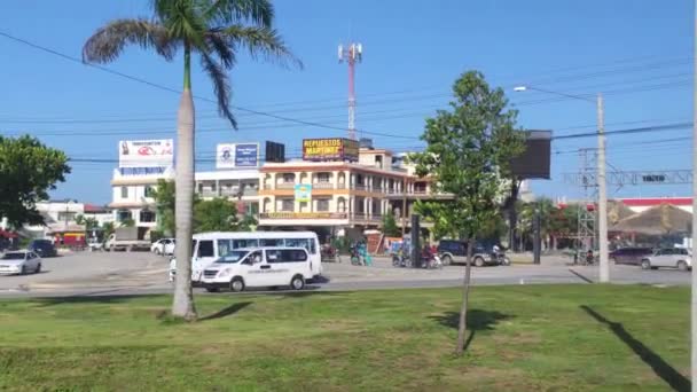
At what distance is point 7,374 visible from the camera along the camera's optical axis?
478 inches

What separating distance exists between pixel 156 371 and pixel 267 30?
32.2ft

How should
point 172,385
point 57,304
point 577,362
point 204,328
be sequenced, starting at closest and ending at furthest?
point 172,385
point 577,362
point 204,328
point 57,304

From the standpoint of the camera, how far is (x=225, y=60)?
2106 centimetres

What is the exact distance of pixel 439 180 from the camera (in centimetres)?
1448

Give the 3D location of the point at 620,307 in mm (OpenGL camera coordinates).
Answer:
(6996, -2872, -23344)

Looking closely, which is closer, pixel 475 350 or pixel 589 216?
pixel 475 350

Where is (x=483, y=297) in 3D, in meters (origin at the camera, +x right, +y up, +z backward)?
(3.91, -2.94, -26.36)

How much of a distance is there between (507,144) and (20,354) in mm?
7983

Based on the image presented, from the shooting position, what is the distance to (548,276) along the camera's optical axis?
47.6m

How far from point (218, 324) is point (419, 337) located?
4.32m

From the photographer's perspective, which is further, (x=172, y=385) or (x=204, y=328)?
(x=204, y=328)

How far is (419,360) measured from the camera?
13.6 meters

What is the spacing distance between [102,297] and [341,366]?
1796 centimetres

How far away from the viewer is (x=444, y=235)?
14.7 meters

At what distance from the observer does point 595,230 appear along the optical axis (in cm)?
7444

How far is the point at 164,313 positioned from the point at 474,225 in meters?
8.26

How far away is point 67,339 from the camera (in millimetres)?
14711

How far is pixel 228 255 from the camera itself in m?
36.4

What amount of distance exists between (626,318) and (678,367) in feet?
23.8

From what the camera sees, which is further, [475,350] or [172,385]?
[475,350]

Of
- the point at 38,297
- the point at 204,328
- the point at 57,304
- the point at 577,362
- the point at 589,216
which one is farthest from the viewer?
the point at 589,216

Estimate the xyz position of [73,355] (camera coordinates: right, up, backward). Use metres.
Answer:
(-3.95, -2.30, -13.07)
